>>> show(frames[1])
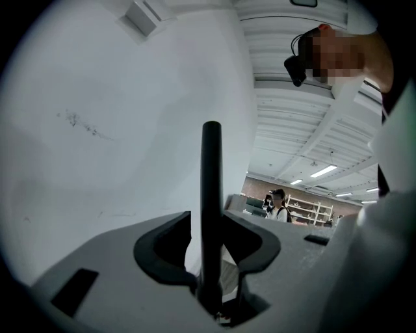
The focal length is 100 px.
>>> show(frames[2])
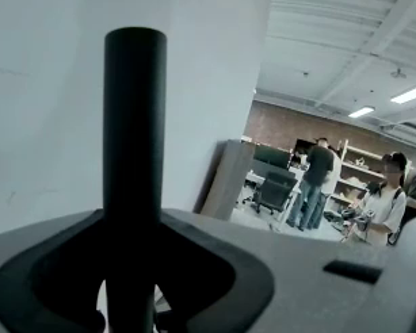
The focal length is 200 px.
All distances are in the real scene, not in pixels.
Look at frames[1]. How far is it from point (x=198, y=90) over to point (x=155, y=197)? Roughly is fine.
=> 376 mm
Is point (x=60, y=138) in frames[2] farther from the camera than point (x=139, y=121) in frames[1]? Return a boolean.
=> True
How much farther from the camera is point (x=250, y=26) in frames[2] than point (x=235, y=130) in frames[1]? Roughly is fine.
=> 326 mm
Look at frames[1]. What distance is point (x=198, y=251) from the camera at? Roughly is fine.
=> 649 mm
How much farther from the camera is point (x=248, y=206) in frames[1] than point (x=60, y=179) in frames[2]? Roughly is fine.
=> 2614 mm
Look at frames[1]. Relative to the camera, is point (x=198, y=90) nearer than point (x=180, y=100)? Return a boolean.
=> False
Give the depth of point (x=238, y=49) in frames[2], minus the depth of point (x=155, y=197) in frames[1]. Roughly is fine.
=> 651 mm
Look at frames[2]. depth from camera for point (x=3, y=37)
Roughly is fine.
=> 99 mm
